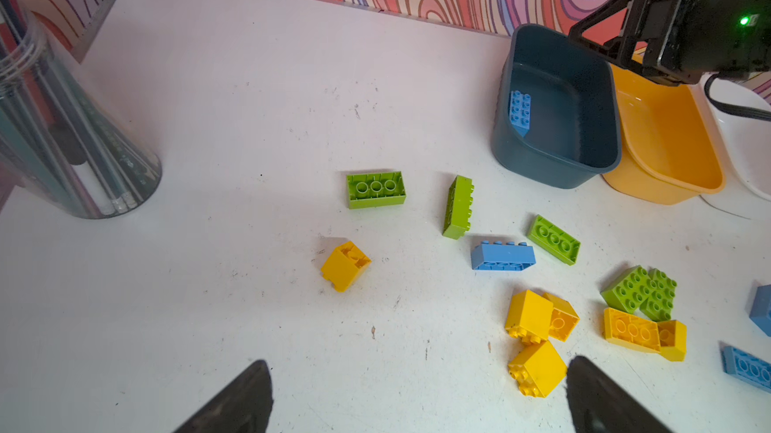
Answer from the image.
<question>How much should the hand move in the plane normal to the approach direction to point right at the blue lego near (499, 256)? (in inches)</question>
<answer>Shift 3.7 in to the right and 3.9 in down.</answer>
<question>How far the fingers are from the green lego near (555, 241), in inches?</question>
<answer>13.2 in.</answer>
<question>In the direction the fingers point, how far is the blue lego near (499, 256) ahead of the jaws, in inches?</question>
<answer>Around 8.1 in forward.</answer>
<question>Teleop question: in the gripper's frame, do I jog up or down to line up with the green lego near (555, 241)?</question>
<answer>It's down.</answer>
